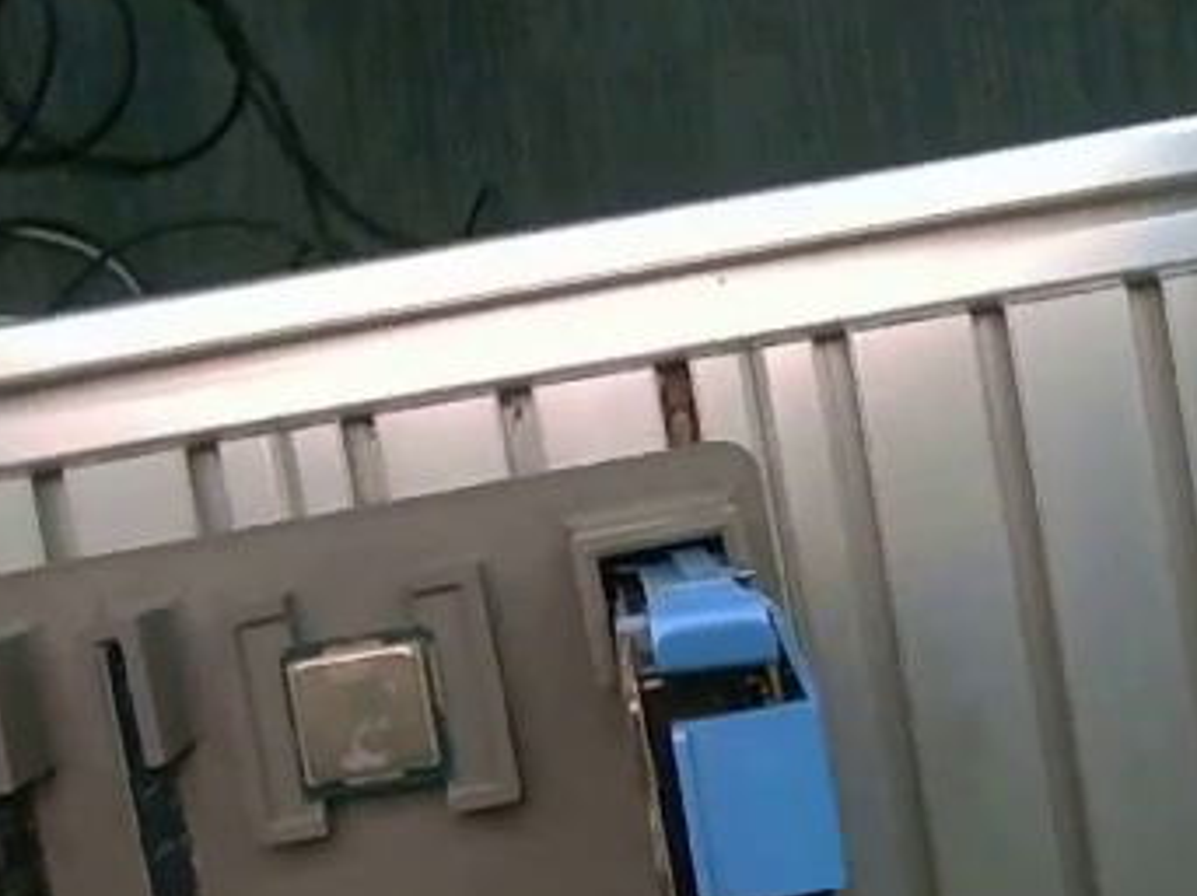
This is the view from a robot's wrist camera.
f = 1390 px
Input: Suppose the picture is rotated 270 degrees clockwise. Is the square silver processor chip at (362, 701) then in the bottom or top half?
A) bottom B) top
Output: A
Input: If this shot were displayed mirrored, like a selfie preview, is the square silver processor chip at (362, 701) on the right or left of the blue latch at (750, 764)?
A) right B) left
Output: A
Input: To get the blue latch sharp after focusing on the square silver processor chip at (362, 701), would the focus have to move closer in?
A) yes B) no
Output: A
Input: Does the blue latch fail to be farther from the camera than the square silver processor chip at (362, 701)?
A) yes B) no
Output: A
